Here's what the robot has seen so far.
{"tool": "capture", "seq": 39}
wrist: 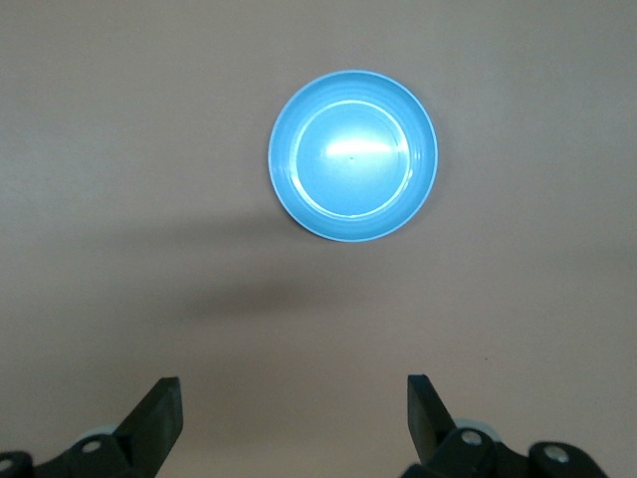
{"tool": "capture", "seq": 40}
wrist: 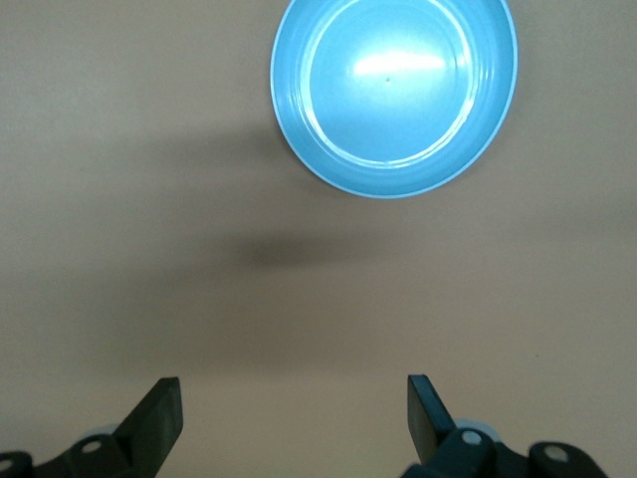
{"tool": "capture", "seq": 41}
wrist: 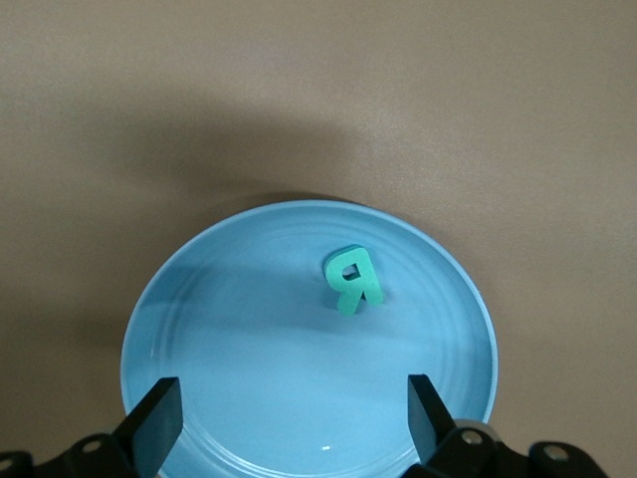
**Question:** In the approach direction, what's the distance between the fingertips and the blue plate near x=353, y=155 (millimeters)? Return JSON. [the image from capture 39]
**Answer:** {"answer_mm": 318}

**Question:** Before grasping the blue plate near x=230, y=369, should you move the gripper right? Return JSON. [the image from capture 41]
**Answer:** {"answer": false}

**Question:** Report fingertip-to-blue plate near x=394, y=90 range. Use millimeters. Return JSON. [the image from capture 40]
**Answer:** {"answer_mm": 262}

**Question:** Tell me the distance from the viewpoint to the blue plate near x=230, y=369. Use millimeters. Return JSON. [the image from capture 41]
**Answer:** {"answer_mm": 218}

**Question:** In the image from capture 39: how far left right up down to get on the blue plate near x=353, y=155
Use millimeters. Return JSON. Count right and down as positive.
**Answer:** {"right_mm": 54, "down_mm": -126}

